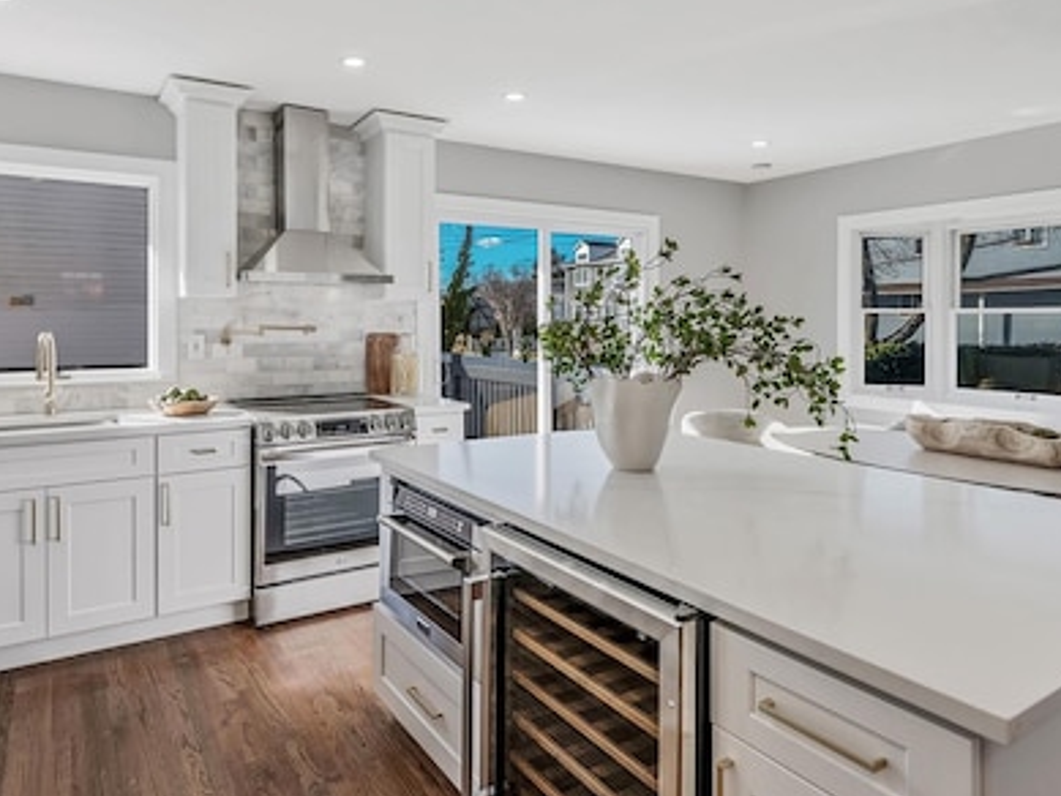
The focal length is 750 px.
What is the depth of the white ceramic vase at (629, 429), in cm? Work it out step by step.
Edge pixels: (638, 372), (637, 473)
Real size: about 27.1 cm
Size in pixels = sqrt((638 - 637)^2 + (473 - 372)^2) = 101 px
Depth = focal length * real size / size in pixels = 750 * 27.1 / 101 = 201.2 cm
